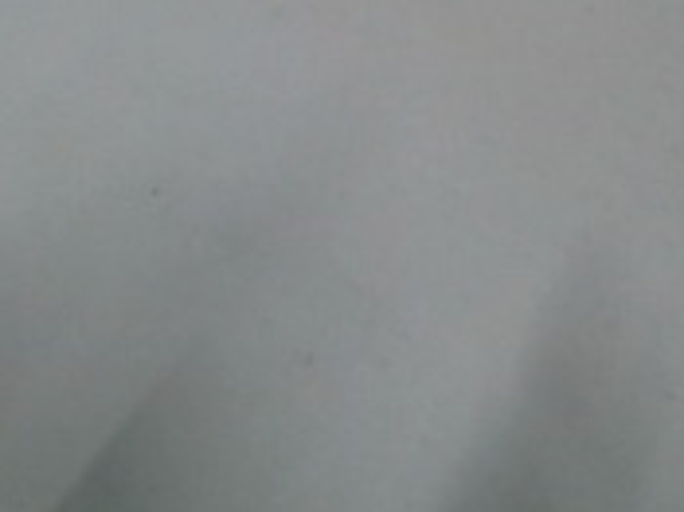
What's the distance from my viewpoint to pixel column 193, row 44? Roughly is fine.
166 mm
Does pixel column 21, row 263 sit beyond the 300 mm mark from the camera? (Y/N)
N
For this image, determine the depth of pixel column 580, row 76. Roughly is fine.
177 mm
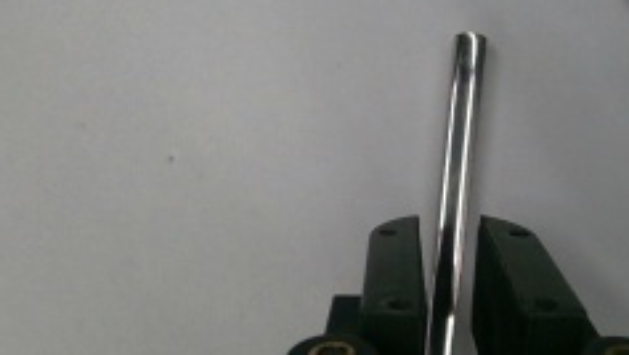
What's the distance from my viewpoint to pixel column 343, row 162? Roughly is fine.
128 mm
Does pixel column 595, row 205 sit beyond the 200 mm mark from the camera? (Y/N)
N
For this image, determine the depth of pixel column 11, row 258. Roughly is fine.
137 mm
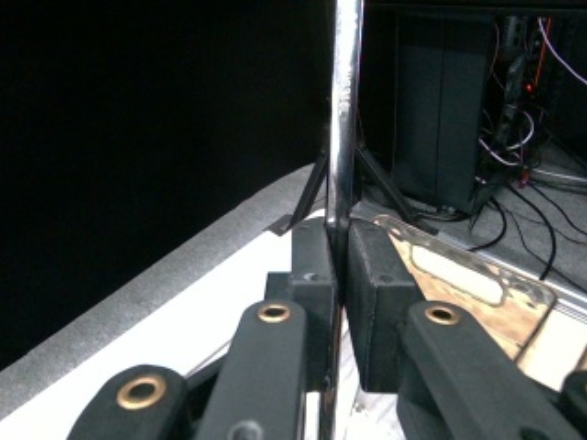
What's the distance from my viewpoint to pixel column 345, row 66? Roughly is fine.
96 mm
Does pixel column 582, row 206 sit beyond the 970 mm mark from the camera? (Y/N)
Y
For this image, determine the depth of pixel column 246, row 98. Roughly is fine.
1333 mm
